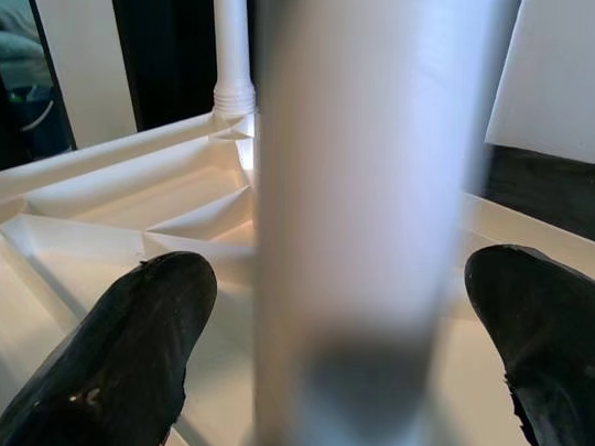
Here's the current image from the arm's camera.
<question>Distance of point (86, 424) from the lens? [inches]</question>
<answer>About 2 in.</answer>
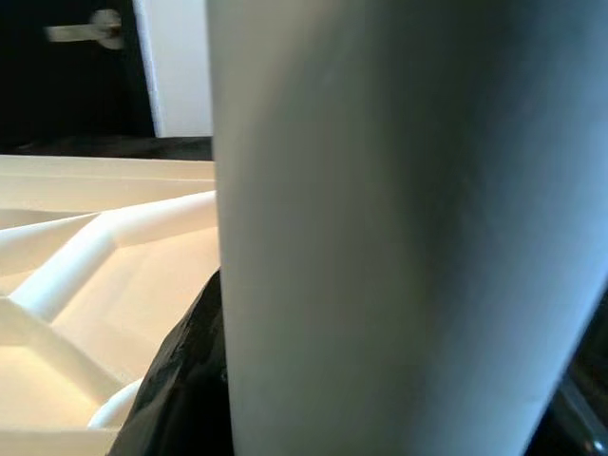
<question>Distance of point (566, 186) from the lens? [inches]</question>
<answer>About 2 in.</answer>
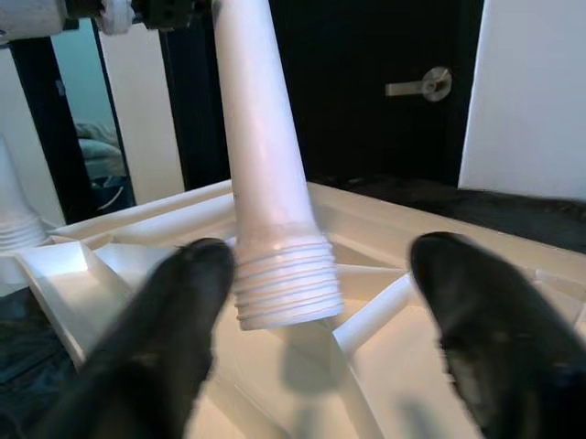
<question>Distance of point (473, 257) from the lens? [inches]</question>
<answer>About 3 in.</answer>
